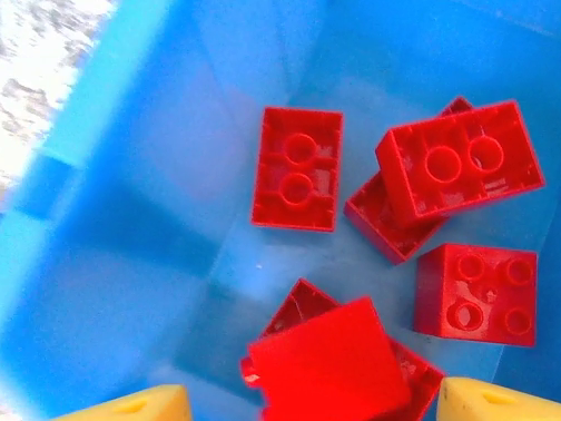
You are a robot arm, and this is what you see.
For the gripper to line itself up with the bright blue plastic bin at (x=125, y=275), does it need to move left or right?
Left
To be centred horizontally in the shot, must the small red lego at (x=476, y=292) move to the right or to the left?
Left
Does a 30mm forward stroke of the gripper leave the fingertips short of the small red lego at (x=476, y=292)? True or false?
True
